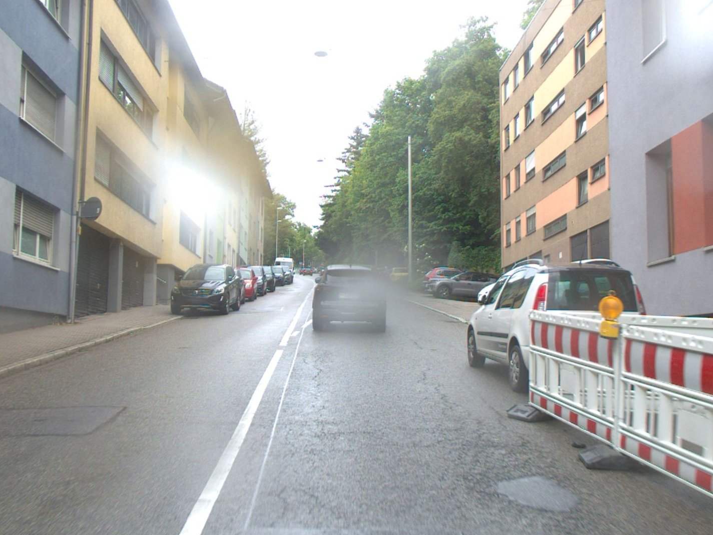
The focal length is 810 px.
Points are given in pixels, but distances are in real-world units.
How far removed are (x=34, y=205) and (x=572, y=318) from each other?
14.0m

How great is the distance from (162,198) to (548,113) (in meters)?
19.4

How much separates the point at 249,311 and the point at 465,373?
17.6 metres

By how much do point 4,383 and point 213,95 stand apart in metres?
35.6

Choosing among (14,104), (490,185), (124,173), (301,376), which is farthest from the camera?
(490,185)

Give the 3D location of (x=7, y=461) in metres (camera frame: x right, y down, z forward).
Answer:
(-2.79, 1.48, 6.43)

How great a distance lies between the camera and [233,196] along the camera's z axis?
56837 millimetres

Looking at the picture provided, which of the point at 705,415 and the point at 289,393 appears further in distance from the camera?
the point at 289,393

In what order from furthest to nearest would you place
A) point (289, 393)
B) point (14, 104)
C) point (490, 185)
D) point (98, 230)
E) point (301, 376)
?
point (490, 185) → point (98, 230) → point (14, 104) → point (301, 376) → point (289, 393)

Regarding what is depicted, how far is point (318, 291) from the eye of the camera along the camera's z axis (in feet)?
62.8

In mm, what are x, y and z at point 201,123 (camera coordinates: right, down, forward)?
(-8127, -7176, 42210)

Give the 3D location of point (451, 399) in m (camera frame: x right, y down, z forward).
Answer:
(1.14, 1.51, 9.76)

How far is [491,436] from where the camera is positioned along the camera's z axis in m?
7.67

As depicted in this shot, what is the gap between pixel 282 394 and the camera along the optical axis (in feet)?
32.7

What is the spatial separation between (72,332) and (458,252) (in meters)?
40.2

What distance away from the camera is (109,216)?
2411 cm

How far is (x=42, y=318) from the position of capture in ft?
61.6

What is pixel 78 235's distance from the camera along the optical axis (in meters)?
20.7

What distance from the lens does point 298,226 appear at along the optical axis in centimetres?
1903

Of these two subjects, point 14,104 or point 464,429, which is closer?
point 464,429

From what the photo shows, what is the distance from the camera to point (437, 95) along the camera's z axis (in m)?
59.1

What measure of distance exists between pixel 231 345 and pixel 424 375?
17.5 ft

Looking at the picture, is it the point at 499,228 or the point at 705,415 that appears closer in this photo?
the point at 705,415
